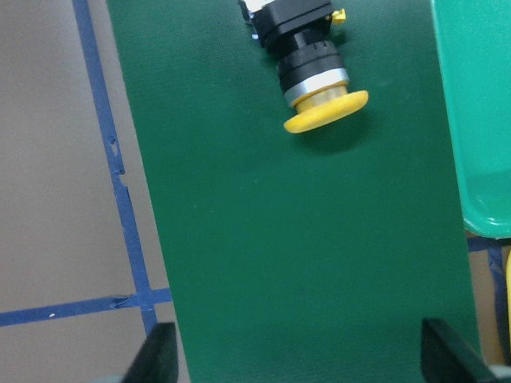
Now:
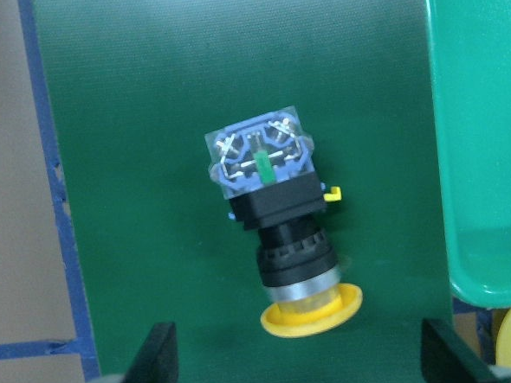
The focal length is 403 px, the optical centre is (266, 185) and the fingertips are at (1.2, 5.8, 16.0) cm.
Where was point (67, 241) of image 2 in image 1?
[123, 207]
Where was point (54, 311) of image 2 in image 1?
[115, 270]
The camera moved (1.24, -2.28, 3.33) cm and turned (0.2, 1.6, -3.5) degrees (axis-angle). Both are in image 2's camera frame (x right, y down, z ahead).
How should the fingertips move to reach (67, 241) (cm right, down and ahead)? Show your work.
Match in image 1: (123, 207)
Lens distortion: small
Corrected for the turn = (123, 207) rotated by (-0.2, -1.6, 3.5) degrees = (109, 199)
Disparity in x = 109 - 67 = 42 px
Pixels from centre = 109 - 266 = -157 px
Depth = (focal length * move right - pixels from centre * move ahead) / disparity = (403 * 1.24 - (-157) * 3.33) / 42 = (499.72 - (-522.81)) / 42 = 1022.53 / 42 = 24.3 cm
Right of the camera = (x - centre x) * depth / focal length = (67 - 266) * 24.3 / 403 = -12.0 cm
Down from the camera = (y - centre y) * depth / focal length = (241 - 185) * 24.3 / 403 = 3.4 cm
From the fingertips = (right, down, depth) - fingertips = (-12.0, 3.4, 24.3) - (1.2, 5.8, 16.0) = (-13.2, -2.4, 8.3) cm
Between the fingers? no
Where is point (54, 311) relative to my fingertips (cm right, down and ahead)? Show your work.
Match in image 1: (115, 270)
Lens distortion: small
Corrected for the turn = (115, 270) rotated by (-0.2, -1.6, 3.5) degrees = (97, 263)
Disparity in y = 263 - 311 = -48 px
Pixels from centre = 263 - 185 = 78 px
Depth = (focal length * move down - pixels from centre * move ahead) / disparity = (403 * (-2.28) - 78 * 3.33) / (-48) = (-918.84 - 259.74) / (-48) = -1178.58 / (-48) = 24.6 cm
Right of the camera = (x - centre x) * depth / focal length = (54 - 266) * 24.6 / 403 = -12.9 cm
Down from the camera = (y - centre y) * depth / focal length = (311 - 185) * 24.6 / 403 = 7.7 cm
From the fingertips = (right, down, depth) - fingertips = (-12.9, 7.7, 24.6) - (1.2, 5.8, 16.0) = (-14.1, 1.9, 8.6) cm
Between the fingers? no
